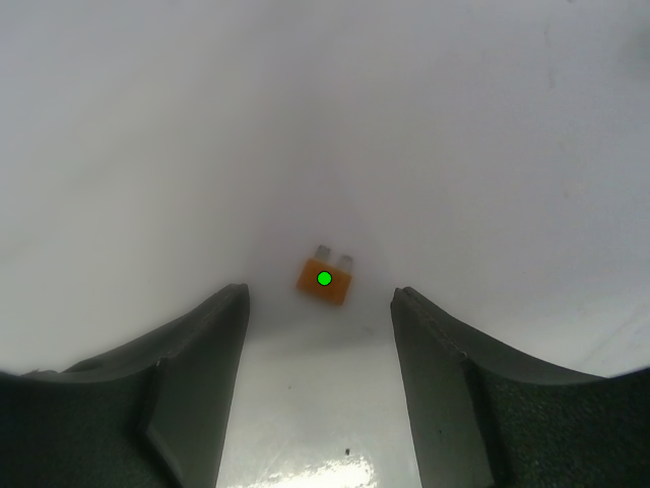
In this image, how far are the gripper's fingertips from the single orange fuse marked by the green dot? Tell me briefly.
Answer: That's about 0.8 cm.
